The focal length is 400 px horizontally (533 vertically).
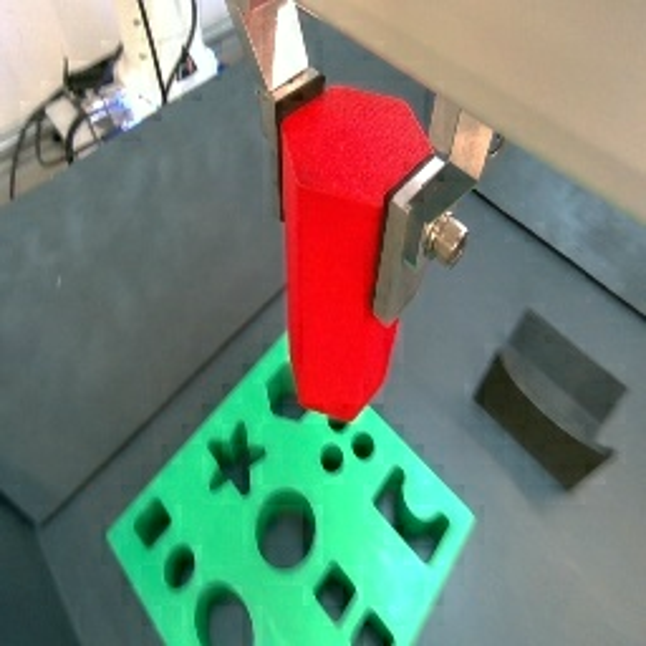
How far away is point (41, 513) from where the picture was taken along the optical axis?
38.2cm

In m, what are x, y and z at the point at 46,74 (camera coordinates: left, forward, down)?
(0.473, 0.689, -0.332)

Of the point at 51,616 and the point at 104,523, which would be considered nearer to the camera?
the point at 51,616

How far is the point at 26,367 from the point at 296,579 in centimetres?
28.8

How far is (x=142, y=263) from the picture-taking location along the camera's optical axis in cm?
42.6

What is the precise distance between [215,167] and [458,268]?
33.6 cm

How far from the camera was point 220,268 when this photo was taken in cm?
48.0

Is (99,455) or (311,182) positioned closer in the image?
(311,182)

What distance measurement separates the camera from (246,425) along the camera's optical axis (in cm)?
38.5

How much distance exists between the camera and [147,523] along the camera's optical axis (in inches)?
14.06

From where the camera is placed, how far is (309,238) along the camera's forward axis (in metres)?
0.122

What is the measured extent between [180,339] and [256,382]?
0.111 metres

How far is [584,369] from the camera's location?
1.495ft

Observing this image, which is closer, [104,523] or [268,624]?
[268,624]

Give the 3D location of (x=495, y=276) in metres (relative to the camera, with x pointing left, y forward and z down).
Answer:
(-0.249, 0.542, -0.051)

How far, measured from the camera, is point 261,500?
1.154 feet

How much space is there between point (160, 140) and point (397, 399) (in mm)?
341
